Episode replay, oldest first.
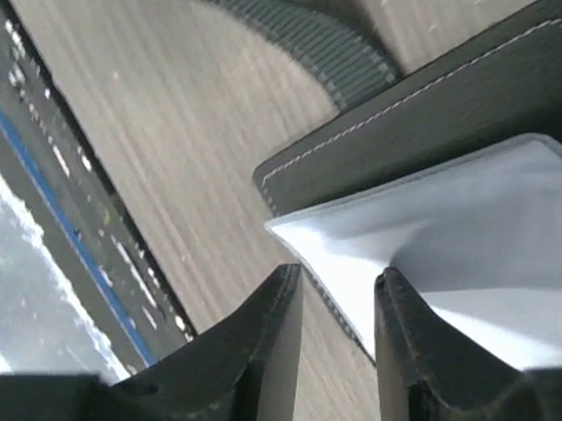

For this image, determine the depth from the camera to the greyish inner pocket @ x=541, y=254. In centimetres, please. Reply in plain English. The greyish inner pocket @ x=541, y=254 sits about 11.4 cm away.
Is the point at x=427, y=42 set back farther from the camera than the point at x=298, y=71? No.
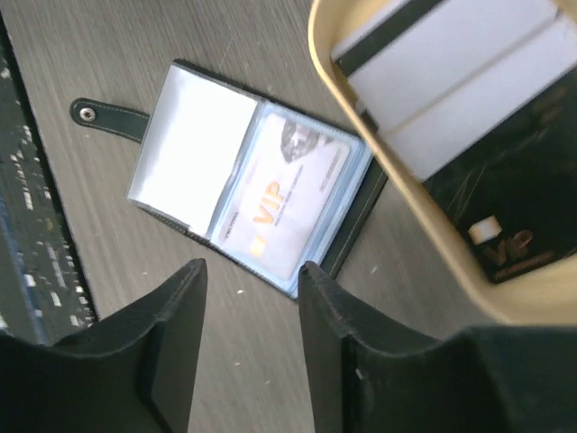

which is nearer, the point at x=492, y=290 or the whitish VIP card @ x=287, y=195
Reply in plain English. Looks like the point at x=492, y=290.
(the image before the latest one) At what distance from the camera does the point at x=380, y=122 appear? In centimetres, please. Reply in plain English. 12.8 cm or so.
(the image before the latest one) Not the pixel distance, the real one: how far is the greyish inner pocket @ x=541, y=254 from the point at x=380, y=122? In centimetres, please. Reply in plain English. About 4.4 cm, straight-line.
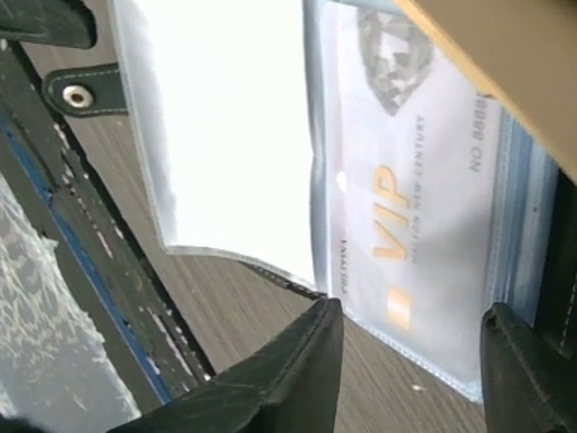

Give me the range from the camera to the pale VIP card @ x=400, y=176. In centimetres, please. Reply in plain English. The pale VIP card @ x=400, y=176 sits about 15.3 cm away.
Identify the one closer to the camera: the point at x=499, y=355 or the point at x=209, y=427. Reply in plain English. I'd say the point at x=209, y=427.
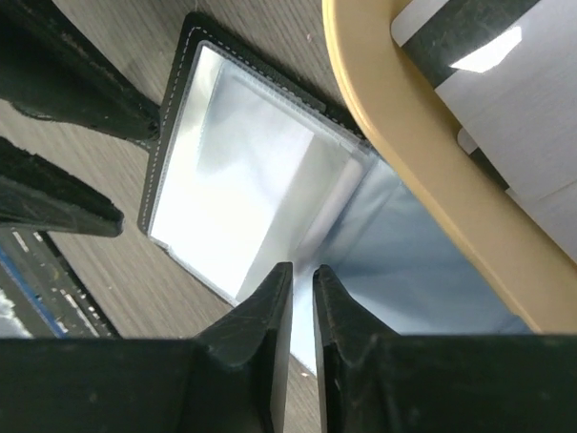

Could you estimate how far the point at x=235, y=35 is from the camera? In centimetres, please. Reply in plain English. Roughly 13.4 cm.
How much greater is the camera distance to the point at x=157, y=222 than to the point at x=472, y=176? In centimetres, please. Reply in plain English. Just about 8.6 cm.
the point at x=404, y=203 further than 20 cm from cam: No.
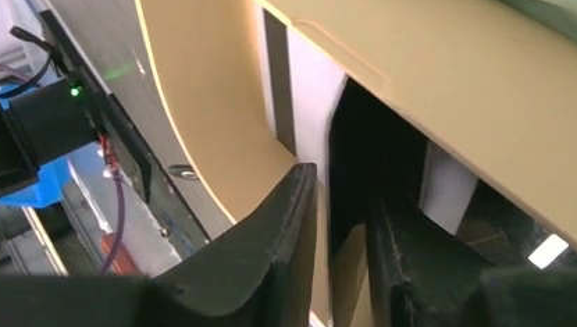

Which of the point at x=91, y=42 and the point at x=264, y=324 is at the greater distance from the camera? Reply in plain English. The point at x=91, y=42 is the farther one.
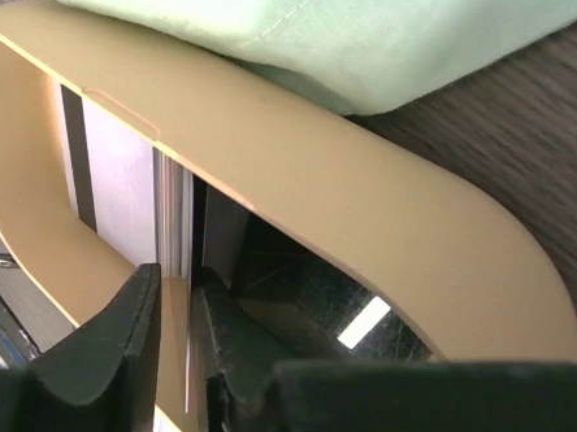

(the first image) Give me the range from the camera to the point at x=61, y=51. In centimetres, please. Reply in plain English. 22.9 cm or so.
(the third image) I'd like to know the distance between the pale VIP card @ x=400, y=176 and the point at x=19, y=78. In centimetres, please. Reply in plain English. Around 26.8 cm, point to point.
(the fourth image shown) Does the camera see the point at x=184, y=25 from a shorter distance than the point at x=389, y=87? No.
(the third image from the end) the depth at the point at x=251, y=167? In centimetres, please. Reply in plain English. Around 14.4 cm.
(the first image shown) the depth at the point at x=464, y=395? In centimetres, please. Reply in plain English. The depth is 6.9 cm.
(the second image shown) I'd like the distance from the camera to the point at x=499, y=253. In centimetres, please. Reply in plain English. The depth is 19.3 cm.
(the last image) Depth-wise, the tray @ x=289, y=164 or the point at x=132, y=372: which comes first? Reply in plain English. Pretty sure it's the point at x=132, y=372.
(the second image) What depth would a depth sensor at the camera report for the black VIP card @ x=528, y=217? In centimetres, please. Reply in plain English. Approximately 18.9 cm.
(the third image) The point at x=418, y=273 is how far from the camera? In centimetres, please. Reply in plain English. I'd estimate 15.8 cm.
